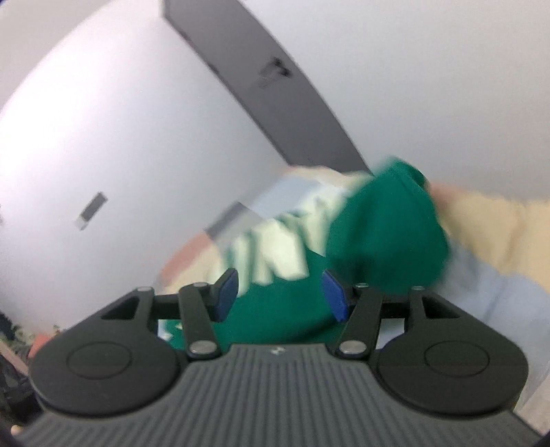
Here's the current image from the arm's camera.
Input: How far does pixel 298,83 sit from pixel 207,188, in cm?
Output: 101.0 cm
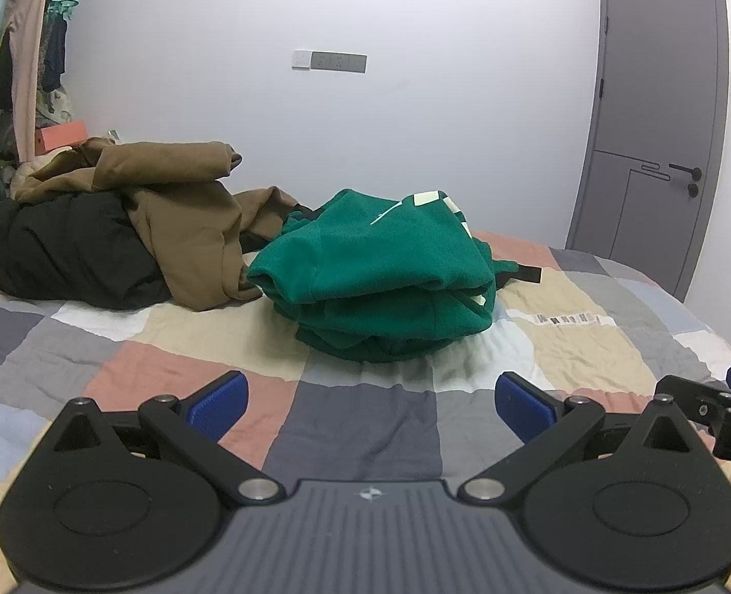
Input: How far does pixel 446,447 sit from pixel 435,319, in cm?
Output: 13.6 cm
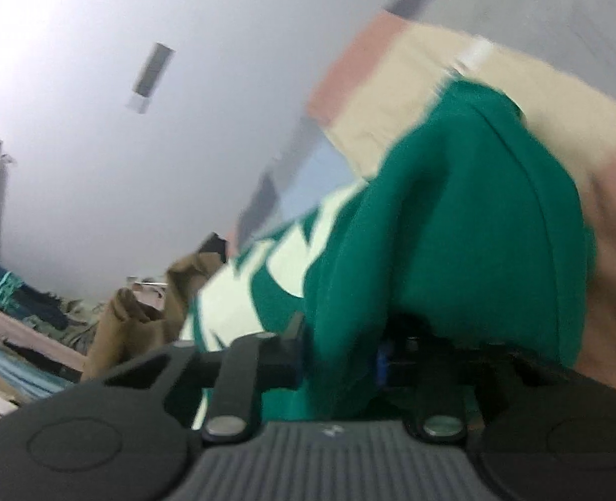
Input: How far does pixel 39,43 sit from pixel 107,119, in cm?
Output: 59.1 cm
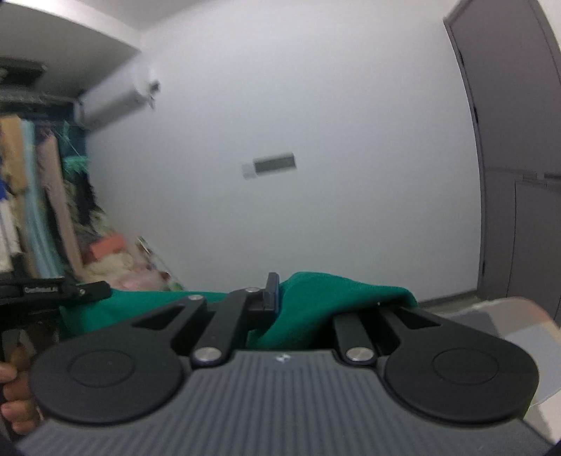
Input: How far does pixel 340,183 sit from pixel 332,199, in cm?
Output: 10.4 cm
